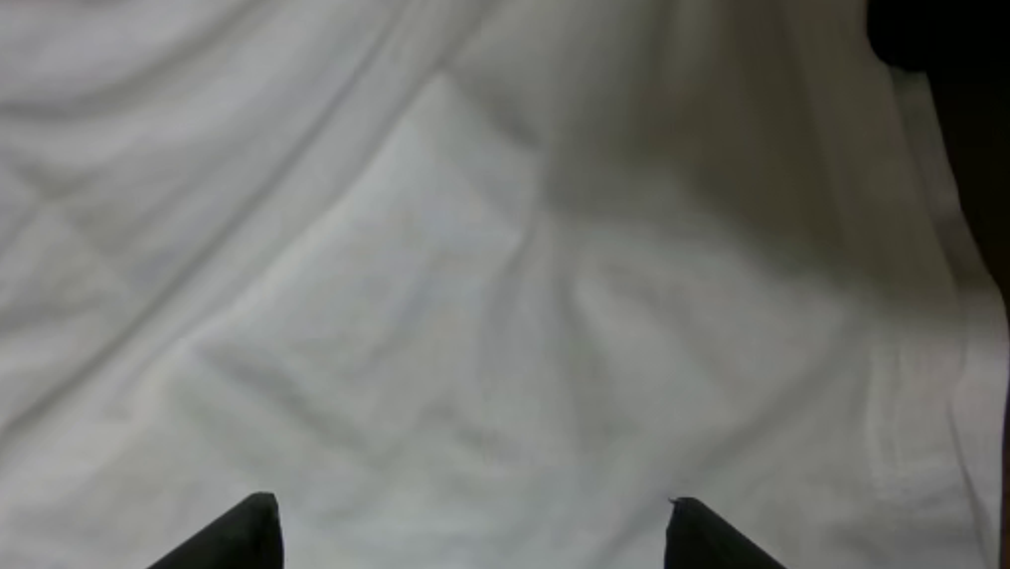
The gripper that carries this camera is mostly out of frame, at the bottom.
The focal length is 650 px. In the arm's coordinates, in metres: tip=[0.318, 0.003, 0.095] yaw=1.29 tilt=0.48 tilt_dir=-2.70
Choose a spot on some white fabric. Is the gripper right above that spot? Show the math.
White fabric: pixel (430, 243)
Going straight down, the gripper lands at: (590, 402)
Error right in the picture ≈ -0.052 m
Error up in the picture ≈ 0.047 m
Picture right, in the arm's axes = (cos(yaw), sin(yaw)) = (cos(1.29), sin(1.29)) = (0.277, 0.961)
Picture up, in the arm's axes = (-sin(yaw), cos(yaw)) = (-0.961, 0.277)
Move = error right × picture right + error up × picture up = -0.052 × (0.277, 0.961) + 0.047 × (-0.961, 0.277) = (-0.060, -0.037) m
New position = tip + move = (0.318, 0.003) + (-0.060, -0.037) = (0.258, -0.034) m
Length of the move = √((-0.060)² + (-0.037)²) = 0.070 m
Lined up (within 0.02 m)? 0.070 ≥ 0.02, so no
